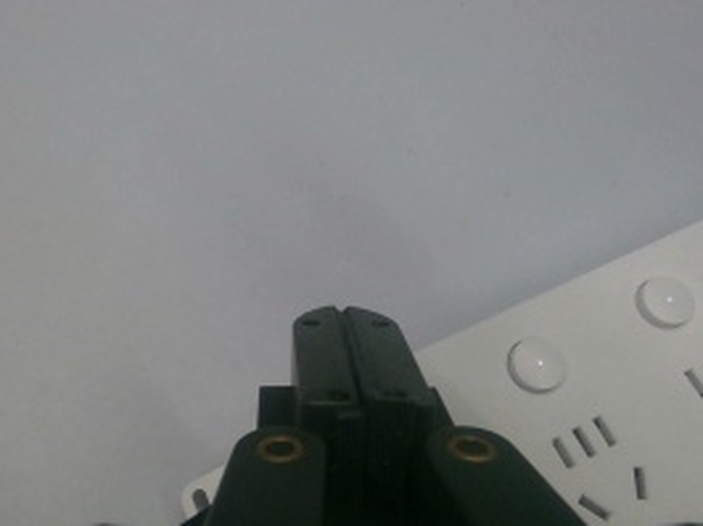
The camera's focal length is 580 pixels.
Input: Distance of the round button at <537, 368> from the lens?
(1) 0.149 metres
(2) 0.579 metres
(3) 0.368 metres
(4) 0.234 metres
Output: (1)
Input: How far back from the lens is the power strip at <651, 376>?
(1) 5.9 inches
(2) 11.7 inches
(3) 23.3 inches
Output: (1)
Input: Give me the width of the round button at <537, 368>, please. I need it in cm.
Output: 1.4 centimetres.
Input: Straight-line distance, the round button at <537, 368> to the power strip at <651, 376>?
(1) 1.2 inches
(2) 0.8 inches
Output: (1)
